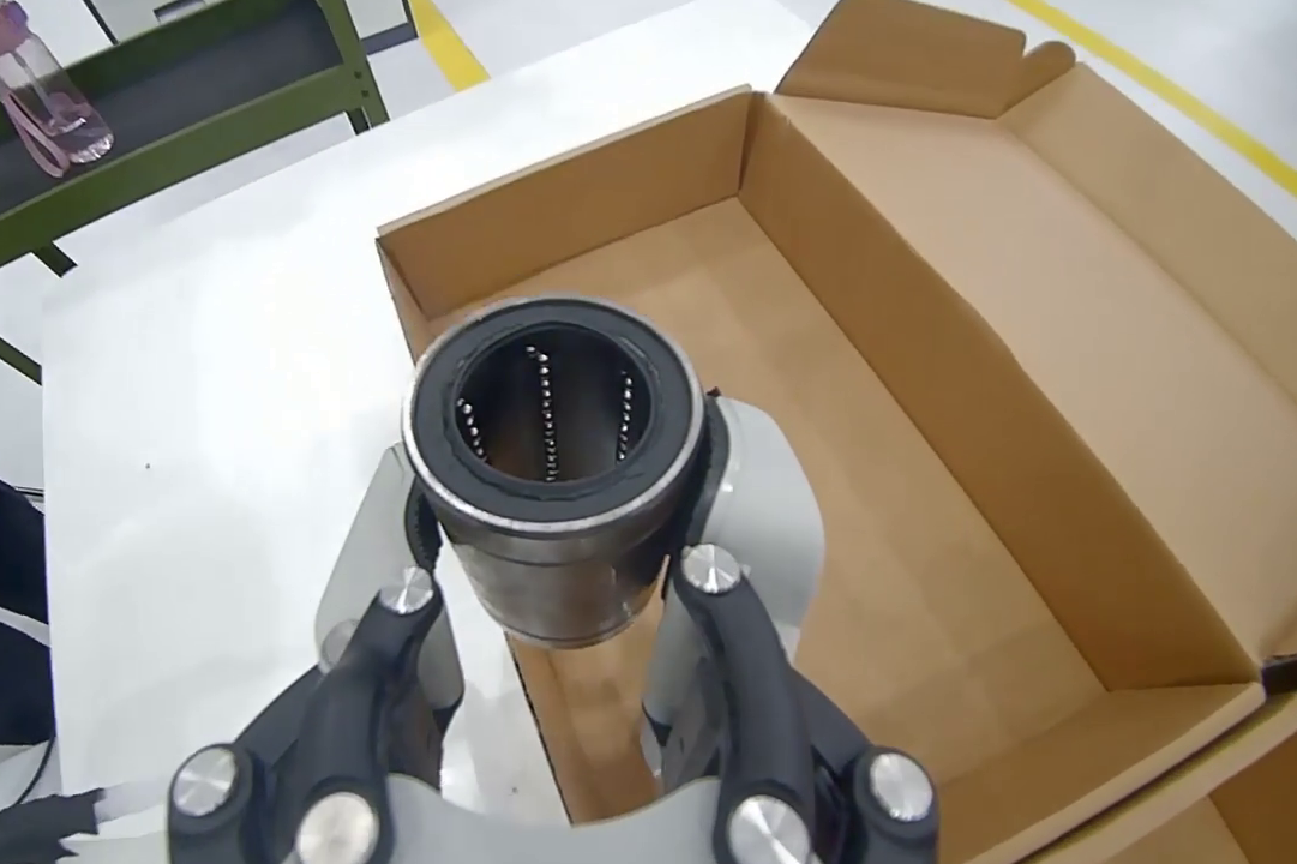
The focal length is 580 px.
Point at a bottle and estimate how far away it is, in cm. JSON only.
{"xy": [34, 89], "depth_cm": 71.4}
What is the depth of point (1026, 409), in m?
0.205
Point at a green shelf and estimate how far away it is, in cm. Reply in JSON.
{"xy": [109, 99], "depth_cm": 84.3}
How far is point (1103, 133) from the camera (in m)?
0.317
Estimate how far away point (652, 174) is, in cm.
30.5
